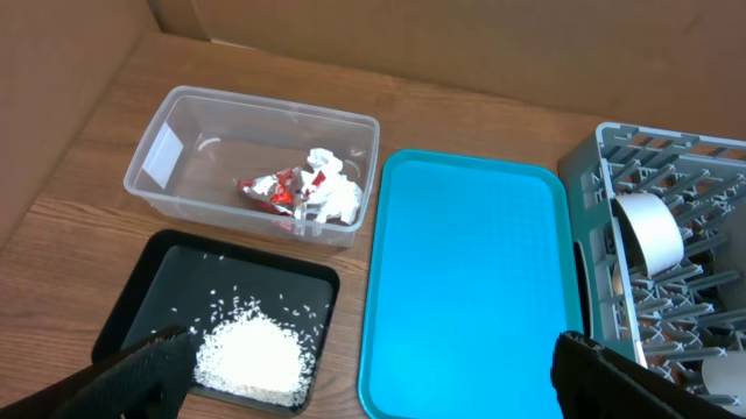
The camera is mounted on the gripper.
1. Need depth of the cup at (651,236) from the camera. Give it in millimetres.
Approx. 471 millimetres.
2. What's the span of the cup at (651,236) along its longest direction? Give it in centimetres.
Approx. 10.5 centimetres.
